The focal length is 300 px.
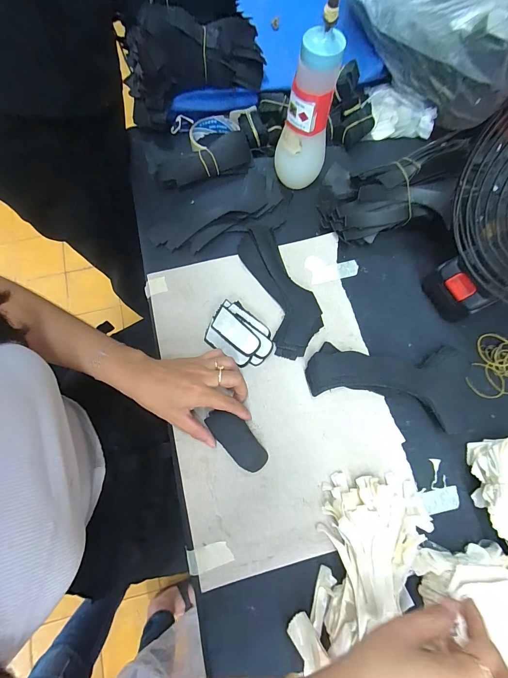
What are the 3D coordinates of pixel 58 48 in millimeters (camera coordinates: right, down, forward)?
(-211, -314, 319)

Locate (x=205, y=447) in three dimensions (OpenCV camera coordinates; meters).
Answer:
(-0.059, 0.132, 0.359)

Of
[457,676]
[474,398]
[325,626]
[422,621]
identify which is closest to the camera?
[457,676]

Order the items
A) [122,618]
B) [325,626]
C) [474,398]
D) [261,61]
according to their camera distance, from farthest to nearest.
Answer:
[122,618], [261,61], [474,398], [325,626]

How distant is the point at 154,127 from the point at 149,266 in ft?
0.856

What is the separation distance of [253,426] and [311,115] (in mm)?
383

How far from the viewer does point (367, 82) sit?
20.51 inches

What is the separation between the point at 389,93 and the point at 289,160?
26.2cm

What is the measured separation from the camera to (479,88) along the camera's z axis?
448 millimetres

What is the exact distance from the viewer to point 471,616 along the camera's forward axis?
9.31 inches

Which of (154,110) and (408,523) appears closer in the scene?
(408,523)

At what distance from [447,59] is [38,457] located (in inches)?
27.16

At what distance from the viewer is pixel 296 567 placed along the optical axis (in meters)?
0.329

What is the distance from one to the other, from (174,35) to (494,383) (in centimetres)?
65.3

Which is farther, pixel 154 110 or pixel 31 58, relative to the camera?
pixel 154 110

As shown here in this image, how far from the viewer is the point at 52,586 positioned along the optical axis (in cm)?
20.8

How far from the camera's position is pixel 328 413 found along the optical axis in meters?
0.373

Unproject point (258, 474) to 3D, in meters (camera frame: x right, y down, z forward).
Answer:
(0.006, 0.161, 0.353)

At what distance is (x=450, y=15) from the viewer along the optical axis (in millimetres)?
365

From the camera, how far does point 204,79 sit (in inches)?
18.36

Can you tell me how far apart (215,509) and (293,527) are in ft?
0.303

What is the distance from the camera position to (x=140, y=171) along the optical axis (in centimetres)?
46.6

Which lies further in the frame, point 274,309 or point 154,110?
point 154,110
